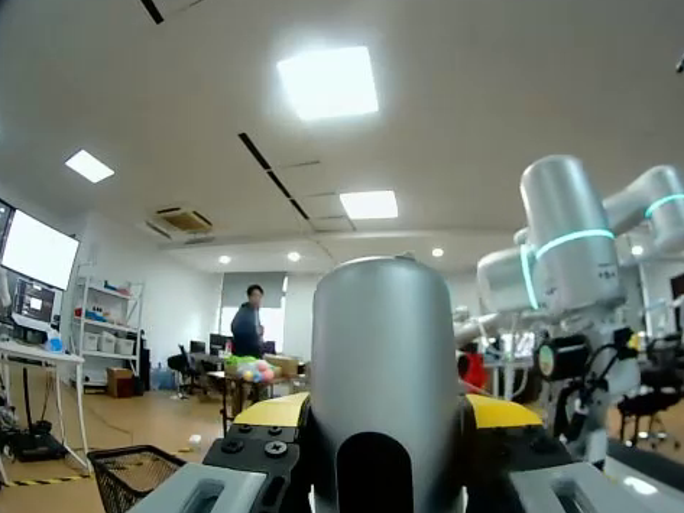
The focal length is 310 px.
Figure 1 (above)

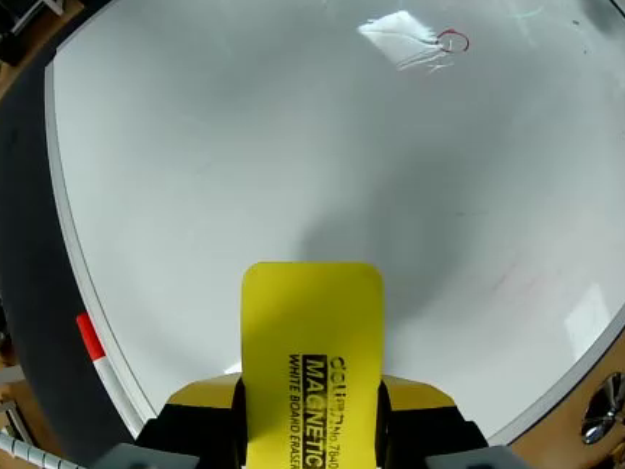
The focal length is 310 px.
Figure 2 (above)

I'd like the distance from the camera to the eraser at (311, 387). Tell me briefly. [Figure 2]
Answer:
Depth: 0.3 feet.
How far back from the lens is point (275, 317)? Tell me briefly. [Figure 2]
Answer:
Roughly 0.3 feet from the viewpoint.
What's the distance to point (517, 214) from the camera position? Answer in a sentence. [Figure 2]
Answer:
Point (517, 214) sits about 0.5 feet away.
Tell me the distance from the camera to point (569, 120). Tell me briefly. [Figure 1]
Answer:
Somewhere near 5.9 feet.
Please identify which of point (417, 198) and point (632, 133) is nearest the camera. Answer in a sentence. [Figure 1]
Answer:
That's point (632, 133).
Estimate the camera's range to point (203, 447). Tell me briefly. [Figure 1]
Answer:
7.0 feet, roughly.
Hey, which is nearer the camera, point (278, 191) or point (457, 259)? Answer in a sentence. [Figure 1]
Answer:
Point (278, 191) is closest.
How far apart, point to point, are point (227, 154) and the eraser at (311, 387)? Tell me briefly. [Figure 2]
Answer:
Looks like 0.5 feet.
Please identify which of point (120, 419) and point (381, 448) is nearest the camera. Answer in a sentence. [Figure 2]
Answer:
Point (381, 448) is closer to the camera.
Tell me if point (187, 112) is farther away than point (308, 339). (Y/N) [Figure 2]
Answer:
Y
